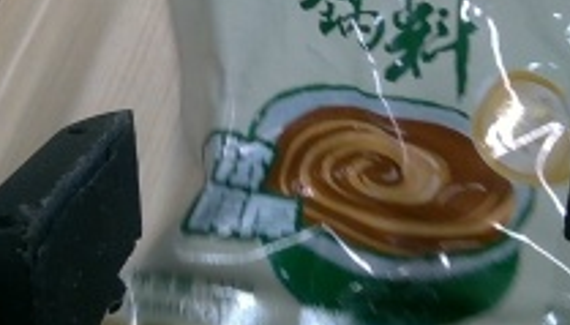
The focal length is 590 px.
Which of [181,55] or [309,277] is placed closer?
[309,277]

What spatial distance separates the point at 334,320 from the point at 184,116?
59 mm

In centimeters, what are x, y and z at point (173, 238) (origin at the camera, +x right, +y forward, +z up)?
(-2.4, 13.1, -1.6)

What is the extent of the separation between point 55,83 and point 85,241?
7.9 centimetres

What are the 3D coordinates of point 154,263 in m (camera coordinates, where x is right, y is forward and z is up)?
(-0.028, 0.129, -0.021)

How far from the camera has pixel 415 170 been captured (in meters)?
0.136

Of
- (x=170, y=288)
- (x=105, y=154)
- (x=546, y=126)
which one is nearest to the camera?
(x=105, y=154)

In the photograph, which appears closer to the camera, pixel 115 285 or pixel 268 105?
pixel 115 285

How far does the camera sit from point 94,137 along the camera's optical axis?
84 millimetres

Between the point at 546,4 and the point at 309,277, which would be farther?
the point at 546,4

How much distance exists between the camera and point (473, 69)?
14.9cm

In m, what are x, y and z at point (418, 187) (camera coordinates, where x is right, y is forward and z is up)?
(0.030, 0.134, -0.005)

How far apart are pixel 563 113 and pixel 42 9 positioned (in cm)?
13.7

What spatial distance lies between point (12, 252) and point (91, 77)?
0.088m

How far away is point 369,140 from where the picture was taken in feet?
0.448

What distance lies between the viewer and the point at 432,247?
0.131 metres

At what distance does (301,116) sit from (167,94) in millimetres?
34

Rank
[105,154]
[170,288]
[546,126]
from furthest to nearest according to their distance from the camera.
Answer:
[546,126]
[170,288]
[105,154]

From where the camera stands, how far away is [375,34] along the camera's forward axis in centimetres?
14.7

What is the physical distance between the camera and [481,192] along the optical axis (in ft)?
0.449

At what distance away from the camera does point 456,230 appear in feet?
0.436

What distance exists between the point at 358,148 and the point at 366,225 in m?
0.018

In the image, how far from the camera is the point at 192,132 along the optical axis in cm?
14.3
